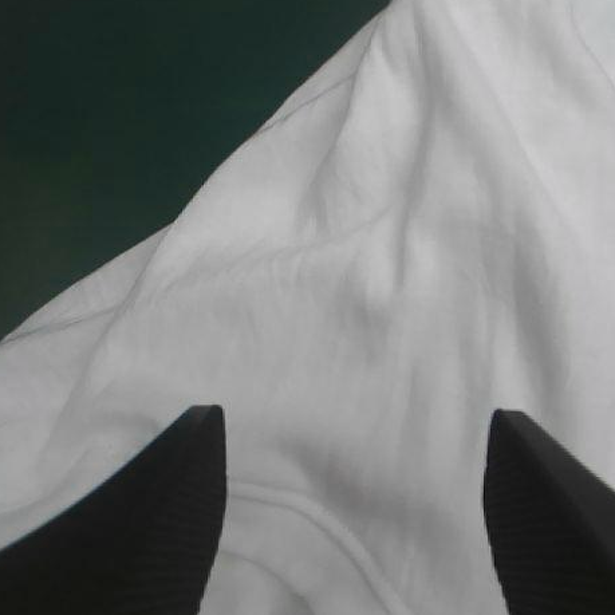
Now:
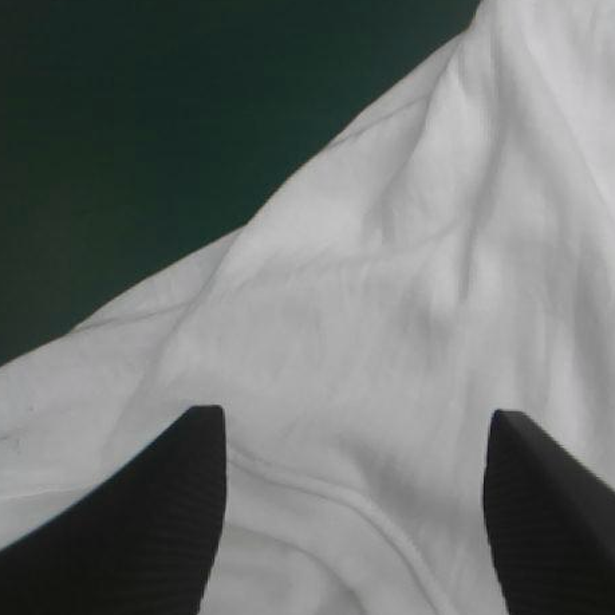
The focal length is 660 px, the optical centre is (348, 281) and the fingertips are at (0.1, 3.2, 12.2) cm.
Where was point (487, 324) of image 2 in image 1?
[426, 310]
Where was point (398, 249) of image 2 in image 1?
[332, 238]
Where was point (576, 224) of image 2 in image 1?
[511, 201]
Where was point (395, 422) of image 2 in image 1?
[338, 419]
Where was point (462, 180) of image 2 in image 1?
[393, 161]
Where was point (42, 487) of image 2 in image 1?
out of view
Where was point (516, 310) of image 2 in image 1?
[455, 294]
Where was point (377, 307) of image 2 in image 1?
[312, 299]
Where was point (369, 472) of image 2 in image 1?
[313, 473]
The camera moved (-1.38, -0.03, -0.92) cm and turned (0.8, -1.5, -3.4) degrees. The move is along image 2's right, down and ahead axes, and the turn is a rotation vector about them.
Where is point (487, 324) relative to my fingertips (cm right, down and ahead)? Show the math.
In image 1: (426, 310)
Lens distortion: small
Corrected for the turn = (426, 310) rotated by (-0.8, 1.5, 3.4) degrees = (441, 324)
Parallax in x = 441 − 487 = -46 px
Pixels from centre = 441 − 348 = 93 px
Depth = (focal length × move right − pixels from centre × move ahead) ÷ parallax = (660 × (-1.38) − 93 × (-0.92)) ÷ (-46) = (-910.8 − (-85.56)) ÷ (-46) = -825.24 ÷ (-46) = 17.9 cm
Right of the camera = (x − centre x) × depth ÷ focal length = (487 − 348) × 17.9 ÷ 660 = 3.8 cm
Down from the camera = (y − centre y) × depth ÷ focal length = (324 − 281) × 17.9 ÷ 660 = 1.2 cm
From the fingertips = (right, down, depth) − fingertips = (3.8, 1.2, 17.9) − (0.1, 3.2, 12.2) = (3.7, -2.0, 5.7) cm
Between the fingers? no
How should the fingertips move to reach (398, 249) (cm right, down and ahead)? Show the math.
In image 1: (332, 238)
Lens distortion: small
Corrected for the turn = (332, 238) rotated by (-0.8, 1.5, 3.4) degrees = (352, 247)
Parallax in x = 352 − 398 = -46 px
Pixels from centre = 352 − 348 = 4 px
Depth = (focal length × move right − pixels from centre × move ahead) ÷ parallax = (660 × (-1.38) − 4 × (-0.92)) ÷ (-46) = (-910.8 − (-3.68)) ÷ (-46) = -907.12 ÷ (-46) = 19.7 cm
Right of the camera = (x − centre x) × depth ÷ focal length = (398 − 348) × 19.7 ÷ 660 = 1.5 cm
Down from the camera = (y − centre y) × depth ÷ focal length = (249 − 281) × 19.7 ÷ 660 = -1.0 cm
From the fingertips = (right, down, depth) − fingertips = (1.5, -1.0, 19.7) − (0.1, 3.2, 12.2) = (1.4, -4.2, 7.5) cm
Between the fingers? no
